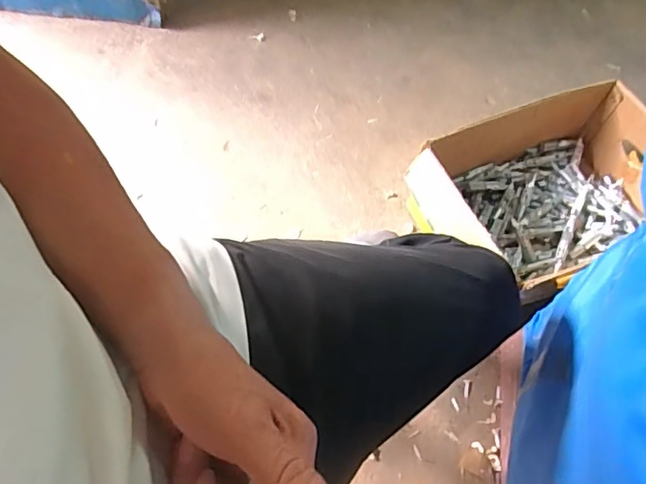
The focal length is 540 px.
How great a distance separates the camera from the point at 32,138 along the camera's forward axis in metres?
0.30

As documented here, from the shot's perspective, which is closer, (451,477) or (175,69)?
(451,477)

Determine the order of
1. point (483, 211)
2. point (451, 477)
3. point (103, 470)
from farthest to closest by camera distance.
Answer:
1. point (483, 211)
2. point (451, 477)
3. point (103, 470)

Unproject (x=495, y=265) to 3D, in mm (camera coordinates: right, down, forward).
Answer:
(182, 24, 564)

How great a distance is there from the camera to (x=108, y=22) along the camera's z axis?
1.26 m

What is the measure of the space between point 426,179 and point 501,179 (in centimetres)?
23.5

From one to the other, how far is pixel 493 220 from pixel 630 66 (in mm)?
587

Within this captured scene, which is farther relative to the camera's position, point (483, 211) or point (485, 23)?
point (485, 23)

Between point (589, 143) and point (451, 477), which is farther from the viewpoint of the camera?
point (589, 143)

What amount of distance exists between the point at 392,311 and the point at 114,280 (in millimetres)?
239

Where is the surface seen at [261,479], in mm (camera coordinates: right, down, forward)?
(-27, 104, 245)

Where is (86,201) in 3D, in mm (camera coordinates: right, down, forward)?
(-130, -23, 303)

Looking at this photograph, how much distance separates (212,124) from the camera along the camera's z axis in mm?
1177

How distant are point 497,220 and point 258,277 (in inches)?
28.51

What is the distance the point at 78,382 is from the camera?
26.3 cm

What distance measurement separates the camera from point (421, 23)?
129.6 cm

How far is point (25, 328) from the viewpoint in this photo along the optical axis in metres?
0.26

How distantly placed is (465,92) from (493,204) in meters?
0.31

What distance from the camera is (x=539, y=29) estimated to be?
1318 millimetres

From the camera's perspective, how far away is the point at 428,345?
0.49m

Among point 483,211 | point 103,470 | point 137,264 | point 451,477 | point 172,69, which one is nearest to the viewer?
point 103,470

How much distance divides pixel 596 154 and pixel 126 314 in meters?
1.05

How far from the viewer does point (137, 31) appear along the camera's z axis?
126.6 cm
